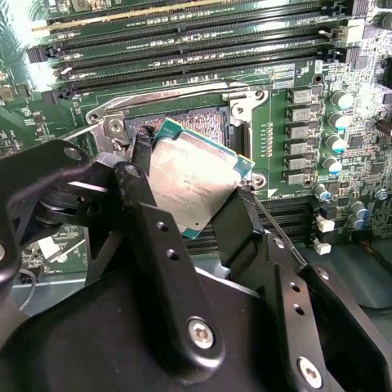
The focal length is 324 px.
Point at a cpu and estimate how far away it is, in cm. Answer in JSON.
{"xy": [192, 185], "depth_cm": 14.4}
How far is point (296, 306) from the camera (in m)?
0.09
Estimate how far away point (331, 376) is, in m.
0.07
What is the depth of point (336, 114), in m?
0.18
